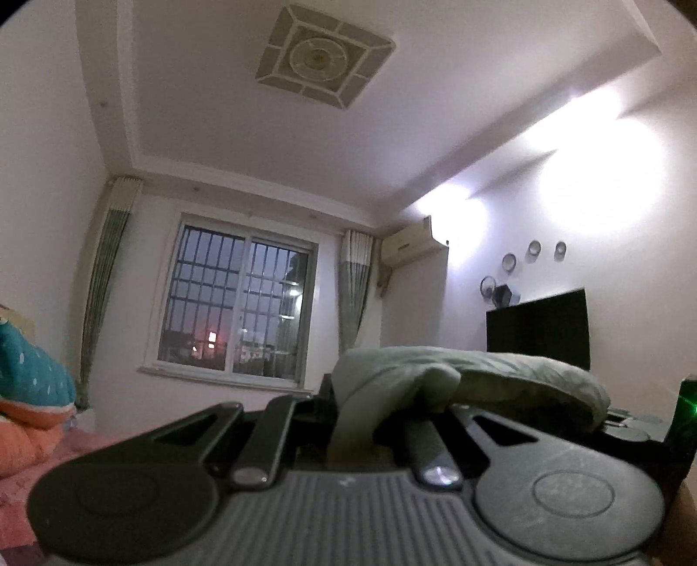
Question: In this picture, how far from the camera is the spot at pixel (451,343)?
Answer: 221.0 cm.

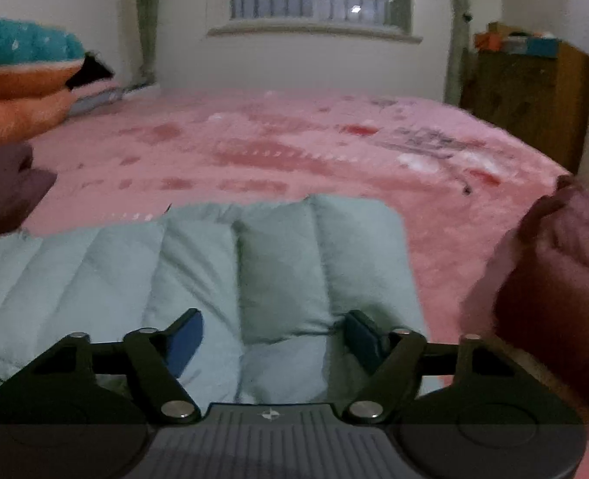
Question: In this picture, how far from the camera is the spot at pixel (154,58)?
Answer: 198.4 cm.

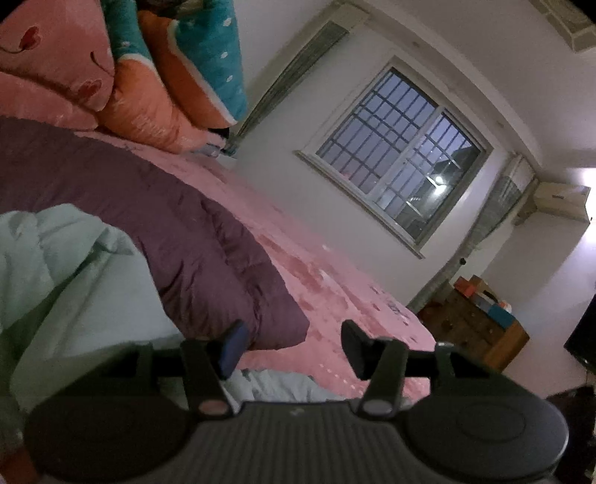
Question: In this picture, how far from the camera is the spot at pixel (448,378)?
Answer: 6.8 cm.

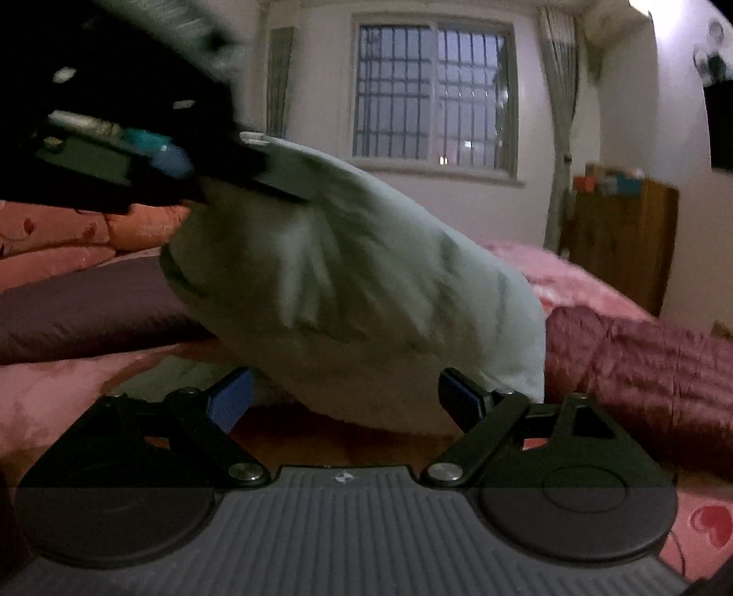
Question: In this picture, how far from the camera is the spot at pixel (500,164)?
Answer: 243.4 cm.

